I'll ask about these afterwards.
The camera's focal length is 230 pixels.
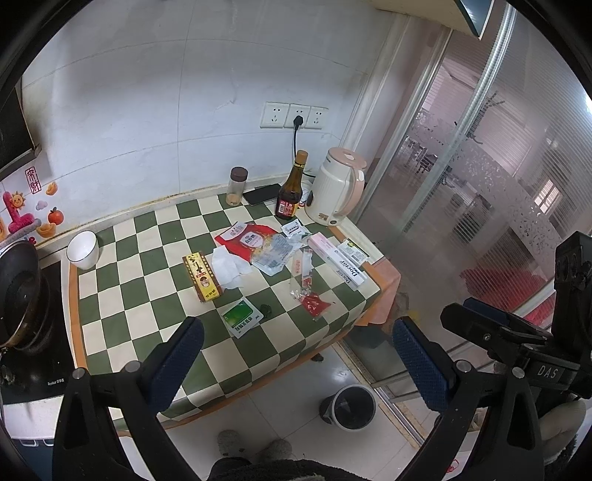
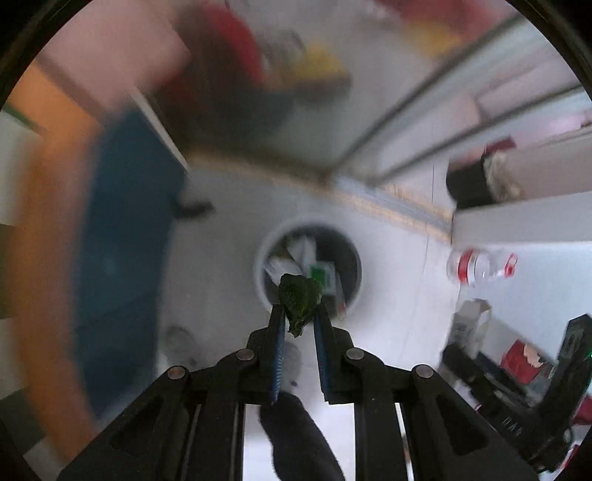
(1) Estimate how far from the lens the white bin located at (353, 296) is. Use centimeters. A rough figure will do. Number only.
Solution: 52
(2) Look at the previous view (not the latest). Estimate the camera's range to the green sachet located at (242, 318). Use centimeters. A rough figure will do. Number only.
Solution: 47
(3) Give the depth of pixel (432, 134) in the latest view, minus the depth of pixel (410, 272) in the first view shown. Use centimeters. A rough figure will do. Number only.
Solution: -43
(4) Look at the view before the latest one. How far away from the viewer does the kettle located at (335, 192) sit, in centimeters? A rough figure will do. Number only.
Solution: 64
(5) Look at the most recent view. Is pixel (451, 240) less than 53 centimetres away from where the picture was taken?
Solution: No.
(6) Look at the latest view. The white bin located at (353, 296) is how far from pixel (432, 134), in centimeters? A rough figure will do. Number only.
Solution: 43
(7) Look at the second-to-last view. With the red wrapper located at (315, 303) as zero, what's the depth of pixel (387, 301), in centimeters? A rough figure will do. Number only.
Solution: 21
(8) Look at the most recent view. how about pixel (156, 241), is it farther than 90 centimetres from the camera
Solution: No.
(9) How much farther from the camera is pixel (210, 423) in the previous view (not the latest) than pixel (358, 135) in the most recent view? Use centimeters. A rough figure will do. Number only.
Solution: 40
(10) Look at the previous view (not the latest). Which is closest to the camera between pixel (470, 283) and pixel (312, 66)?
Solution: pixel (312, 66)
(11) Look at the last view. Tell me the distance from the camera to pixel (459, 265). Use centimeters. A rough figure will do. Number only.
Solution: 83
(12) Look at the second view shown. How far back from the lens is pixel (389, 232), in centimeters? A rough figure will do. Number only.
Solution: 86
